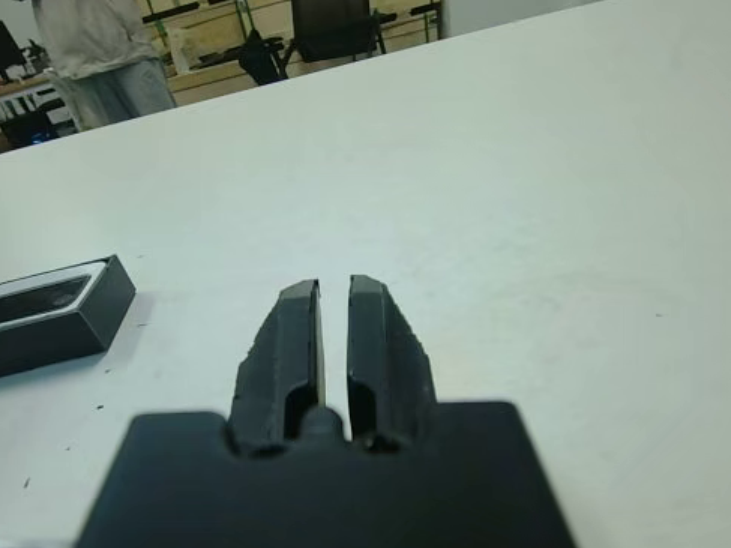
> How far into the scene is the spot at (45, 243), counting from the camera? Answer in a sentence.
The depth of the spot at (45, 243) is 304 millimeters.
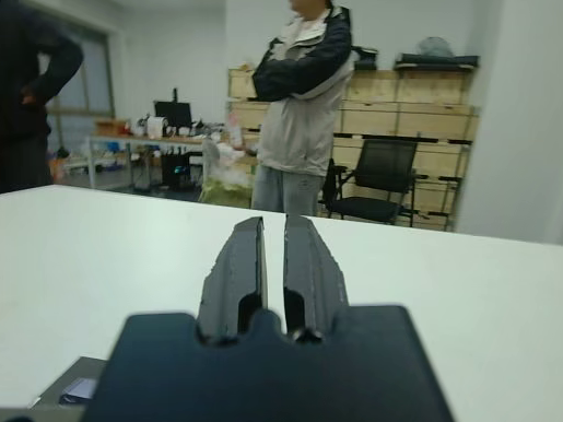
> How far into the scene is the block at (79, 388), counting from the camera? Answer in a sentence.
The depth of the block at (79, 388) is 185 millimeters.
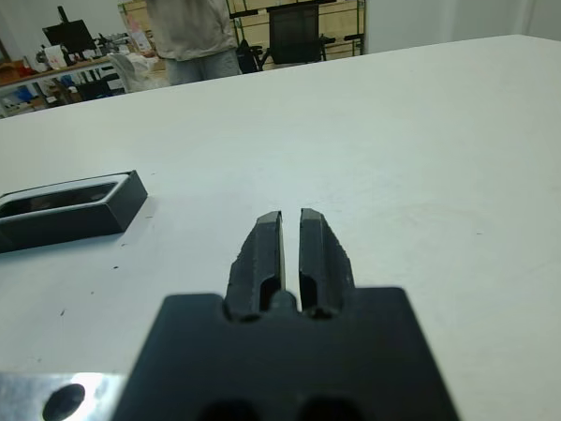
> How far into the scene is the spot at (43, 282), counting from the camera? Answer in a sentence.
The depth of the spot at (43, 282) is 154 millimeters.
